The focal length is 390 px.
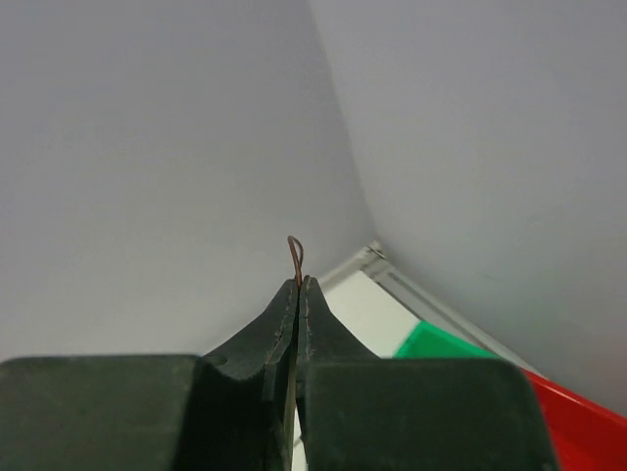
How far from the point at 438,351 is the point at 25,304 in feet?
1.714

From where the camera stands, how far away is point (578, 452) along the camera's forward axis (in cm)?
39.5

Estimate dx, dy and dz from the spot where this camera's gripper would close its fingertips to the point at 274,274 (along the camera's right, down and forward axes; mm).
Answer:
(-64, 42, 518)

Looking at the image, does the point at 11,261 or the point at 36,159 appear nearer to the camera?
the point at 36,159

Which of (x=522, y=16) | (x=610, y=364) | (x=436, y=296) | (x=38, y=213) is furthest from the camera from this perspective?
(x=436, y=296)

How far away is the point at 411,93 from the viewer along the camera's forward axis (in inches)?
17.14

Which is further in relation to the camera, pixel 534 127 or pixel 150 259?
pixel 150 259

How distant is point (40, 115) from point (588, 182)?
525 millimetres

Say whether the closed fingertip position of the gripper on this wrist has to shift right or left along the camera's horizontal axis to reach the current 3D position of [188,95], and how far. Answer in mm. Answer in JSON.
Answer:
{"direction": "left", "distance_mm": 149}

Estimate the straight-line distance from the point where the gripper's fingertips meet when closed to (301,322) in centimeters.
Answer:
4.9

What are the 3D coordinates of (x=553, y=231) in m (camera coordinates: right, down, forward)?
(0.229, -0.007, 0.371)

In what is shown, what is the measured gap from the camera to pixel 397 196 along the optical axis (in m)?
0.597

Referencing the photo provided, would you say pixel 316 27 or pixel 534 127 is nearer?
pixel 534 127

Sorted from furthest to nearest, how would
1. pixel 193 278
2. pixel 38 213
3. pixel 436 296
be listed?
pixel 436 296 > pixel 193 278 > pixel 38 213

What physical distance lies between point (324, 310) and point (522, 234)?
0.371 metres

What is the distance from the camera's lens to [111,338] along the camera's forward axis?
1.862 ft

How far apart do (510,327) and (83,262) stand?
574 millimetres

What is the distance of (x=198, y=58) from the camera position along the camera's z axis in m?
0.454

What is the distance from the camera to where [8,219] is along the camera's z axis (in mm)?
434

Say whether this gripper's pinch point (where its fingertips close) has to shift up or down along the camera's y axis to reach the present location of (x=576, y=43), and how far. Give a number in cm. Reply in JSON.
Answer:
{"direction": "up", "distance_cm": 15.3}

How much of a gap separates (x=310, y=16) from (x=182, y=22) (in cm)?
16.5

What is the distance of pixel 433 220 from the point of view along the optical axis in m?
0.546

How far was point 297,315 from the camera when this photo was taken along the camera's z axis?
107 millimetres

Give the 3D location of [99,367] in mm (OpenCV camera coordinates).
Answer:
(-19, 11, 34)

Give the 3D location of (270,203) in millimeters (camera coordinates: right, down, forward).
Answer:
(-68, -53, 598)

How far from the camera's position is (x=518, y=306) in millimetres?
485

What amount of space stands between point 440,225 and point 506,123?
207 millimetres
